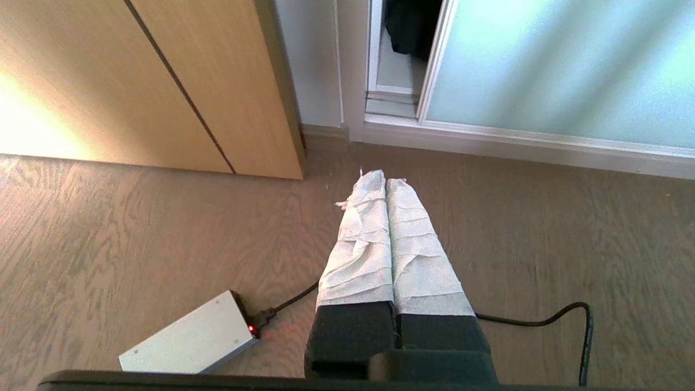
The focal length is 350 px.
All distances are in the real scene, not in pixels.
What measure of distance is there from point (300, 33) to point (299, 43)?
21 millimetres

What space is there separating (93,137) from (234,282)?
0.414 m

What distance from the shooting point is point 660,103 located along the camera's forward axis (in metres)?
0.653

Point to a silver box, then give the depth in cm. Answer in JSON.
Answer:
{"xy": [190, 342], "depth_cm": 62.4}

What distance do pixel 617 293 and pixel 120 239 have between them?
1052mm

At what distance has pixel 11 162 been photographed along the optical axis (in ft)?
2.767

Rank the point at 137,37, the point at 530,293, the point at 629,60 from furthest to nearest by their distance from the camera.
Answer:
the point at 530,293
the point at 629,60
the point at 137,37

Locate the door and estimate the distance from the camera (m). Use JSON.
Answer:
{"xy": [542, 65], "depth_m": 0.611}

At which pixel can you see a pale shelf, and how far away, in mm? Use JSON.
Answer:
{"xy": [393, 70], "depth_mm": 859}

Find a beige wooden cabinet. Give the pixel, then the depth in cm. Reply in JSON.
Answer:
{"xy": [163, 81], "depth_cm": 53.9}

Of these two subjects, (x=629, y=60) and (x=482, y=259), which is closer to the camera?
(x=629, y=60)

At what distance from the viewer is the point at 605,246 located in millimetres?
744

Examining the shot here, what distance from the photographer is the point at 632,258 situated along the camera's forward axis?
733mm

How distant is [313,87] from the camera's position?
0.690 m

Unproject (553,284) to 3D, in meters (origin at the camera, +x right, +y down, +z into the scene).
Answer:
(0.419, 0.172, 0.710)

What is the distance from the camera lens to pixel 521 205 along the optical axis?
31.05 inches

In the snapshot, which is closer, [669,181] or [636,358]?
[636,358]

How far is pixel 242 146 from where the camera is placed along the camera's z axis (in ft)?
2.277

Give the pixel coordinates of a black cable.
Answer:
(589, 327)

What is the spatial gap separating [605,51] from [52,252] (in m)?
1.140

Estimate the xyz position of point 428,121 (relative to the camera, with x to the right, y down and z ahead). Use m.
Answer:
(0.183, -0.178, 0.804)

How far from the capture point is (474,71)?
2.116 feet
